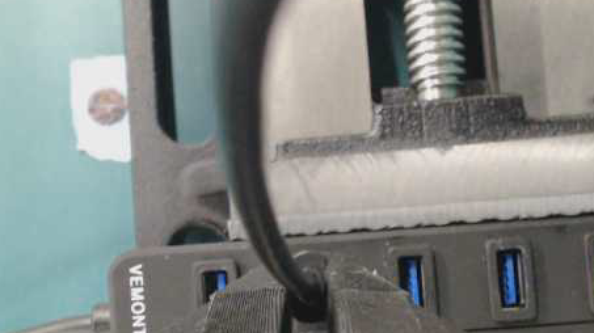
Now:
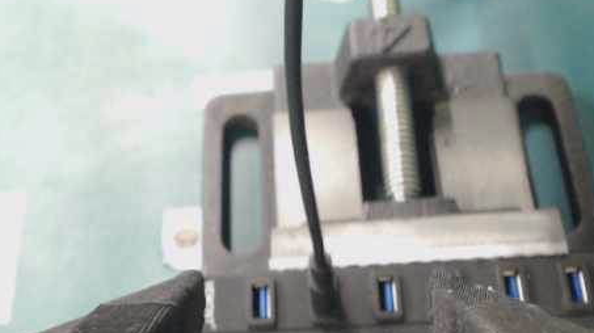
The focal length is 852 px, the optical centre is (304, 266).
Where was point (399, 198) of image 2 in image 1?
[431, 91]
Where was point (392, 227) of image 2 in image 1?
[421, 156]
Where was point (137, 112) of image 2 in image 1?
out of view
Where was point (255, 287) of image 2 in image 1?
[206, 272]
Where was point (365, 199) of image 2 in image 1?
[371, 44]
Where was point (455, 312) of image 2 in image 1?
moved
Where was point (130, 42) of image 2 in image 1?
out of view
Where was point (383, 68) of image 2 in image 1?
out of view
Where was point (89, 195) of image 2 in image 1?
out of view
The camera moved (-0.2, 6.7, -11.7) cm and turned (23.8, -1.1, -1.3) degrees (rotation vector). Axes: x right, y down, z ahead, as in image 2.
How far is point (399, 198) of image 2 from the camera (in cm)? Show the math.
Same point in image 1: (431, 91)
Lens distortion: small
With the camera's turn undone = (431, 91) rotated by (-23.8, 1.1, 1.3) degrees = (448, 453)
Shift in y = 453 - 198 = 255 px
Pixels from centre = 453 - 266 = 187 px
Depth = (focal length * move down - pixels from centre * move ahead) / shift = (852 * 6.7 - 187 * (-11.7)) / 255 = (5708.4 - (-2187.9)) / 255 = 7896.3 / 255 = 31.0 cm
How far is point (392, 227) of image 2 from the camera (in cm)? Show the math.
Same point in image 1: (421, 156)
Lens distortion: small
With the camera's turn undone = (421, 156) rotated by (-23.8, 1.1, 1.3) degrees = (441, 521)
Shift in y = 521 - 227 = 294 px
Pixels from centre = 521 - 266 = 255 px
Depth = (focal length * move down - pixels from centre * move ahead) / shift = (852 * 6.7 - 255 * (-11.7)) / 294 = (5708.4 - (-2983.5)) / 294 = 8691.9 / 294 = 29.6 cm
